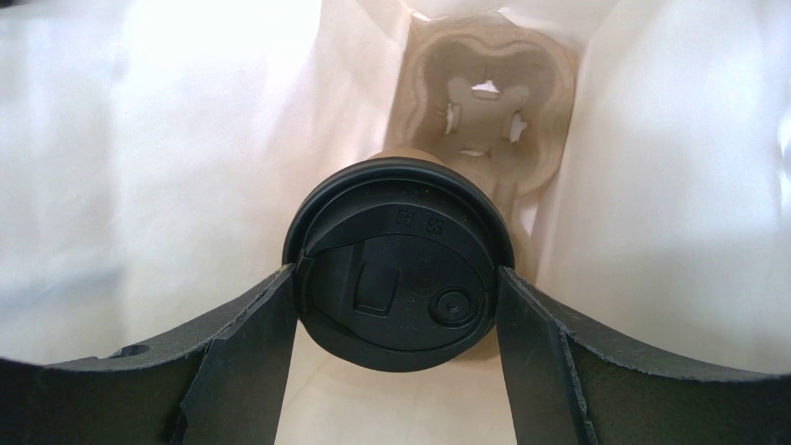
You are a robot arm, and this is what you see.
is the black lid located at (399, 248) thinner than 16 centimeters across yes
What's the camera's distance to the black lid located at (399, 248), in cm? About 13.4 centimeters.
